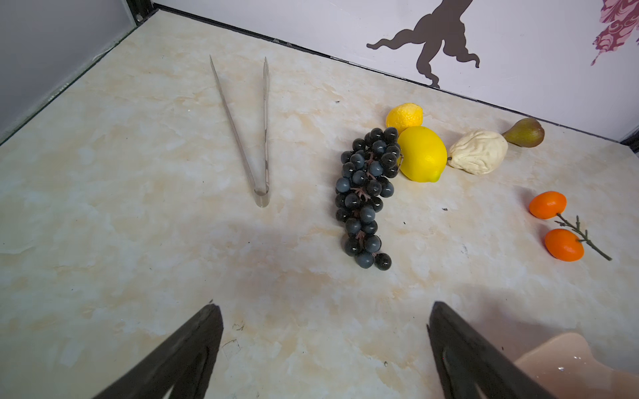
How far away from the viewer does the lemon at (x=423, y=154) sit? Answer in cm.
Approximately 29.4 centimeters.
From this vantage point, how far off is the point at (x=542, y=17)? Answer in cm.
That's 42.5 centimeters.
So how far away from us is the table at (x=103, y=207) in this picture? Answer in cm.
Somewhere near 22.8 centimeters.
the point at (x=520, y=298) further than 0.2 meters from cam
Yes
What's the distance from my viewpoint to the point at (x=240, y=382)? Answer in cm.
It's 18.4 centimeters away.
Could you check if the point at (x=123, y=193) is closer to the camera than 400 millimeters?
Yes
